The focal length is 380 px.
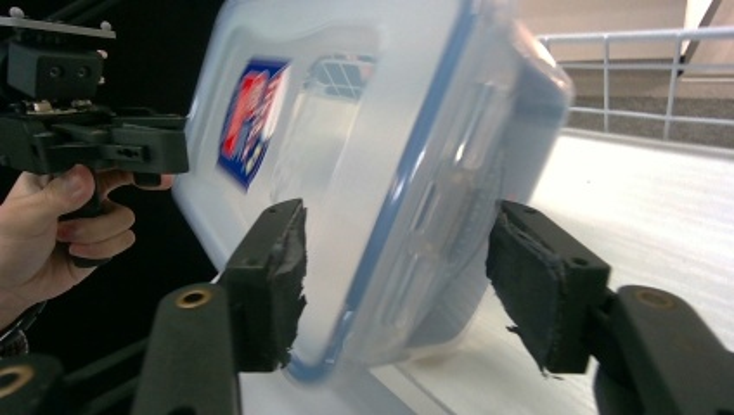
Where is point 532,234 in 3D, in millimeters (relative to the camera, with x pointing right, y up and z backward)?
(39, -6, -89)

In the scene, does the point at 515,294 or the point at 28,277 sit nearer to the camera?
the point at 515,294

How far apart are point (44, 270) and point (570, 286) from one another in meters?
0.327

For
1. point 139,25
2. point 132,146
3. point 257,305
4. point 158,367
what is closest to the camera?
point 158,367

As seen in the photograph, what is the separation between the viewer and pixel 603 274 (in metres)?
0.074

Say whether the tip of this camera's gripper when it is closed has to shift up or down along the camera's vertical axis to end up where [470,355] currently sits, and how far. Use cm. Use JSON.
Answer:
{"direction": "down", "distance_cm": 12.2}

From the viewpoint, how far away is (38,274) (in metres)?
0.260

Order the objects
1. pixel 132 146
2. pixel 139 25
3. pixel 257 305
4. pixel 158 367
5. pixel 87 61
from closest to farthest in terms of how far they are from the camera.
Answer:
pixel 158 367 < pixel 257 305 < pixel 132 146 < pixel 87 61 < pixel 139 25

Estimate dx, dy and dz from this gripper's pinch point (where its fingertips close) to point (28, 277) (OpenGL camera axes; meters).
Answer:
(-0.239, -0.042, -0.142)

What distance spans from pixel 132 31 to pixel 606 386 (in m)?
1.208

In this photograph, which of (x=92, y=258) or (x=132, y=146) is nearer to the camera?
(x=132, y=146)

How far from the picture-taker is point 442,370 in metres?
0.327

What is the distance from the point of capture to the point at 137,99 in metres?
1.020

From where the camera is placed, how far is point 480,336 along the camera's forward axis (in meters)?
0.334

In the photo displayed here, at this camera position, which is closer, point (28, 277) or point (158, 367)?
point (158, 367)

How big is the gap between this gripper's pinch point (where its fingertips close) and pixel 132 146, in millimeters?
168

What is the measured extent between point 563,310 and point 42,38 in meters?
0.313

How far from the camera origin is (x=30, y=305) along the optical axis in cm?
27.5

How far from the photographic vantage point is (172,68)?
1047mm

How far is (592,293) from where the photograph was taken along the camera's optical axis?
75 mm

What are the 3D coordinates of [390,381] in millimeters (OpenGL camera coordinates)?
(22, -158, -340)

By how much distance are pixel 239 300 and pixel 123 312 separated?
126.4 cm

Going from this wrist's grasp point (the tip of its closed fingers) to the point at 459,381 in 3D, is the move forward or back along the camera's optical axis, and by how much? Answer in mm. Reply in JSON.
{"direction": "forward", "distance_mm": 203}

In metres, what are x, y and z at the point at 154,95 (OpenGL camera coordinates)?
(-0.589, 0.310, -1.042)

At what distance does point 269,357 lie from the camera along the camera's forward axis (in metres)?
0.082

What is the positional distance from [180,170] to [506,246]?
18.6cm

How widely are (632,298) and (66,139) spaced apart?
0.858 ft
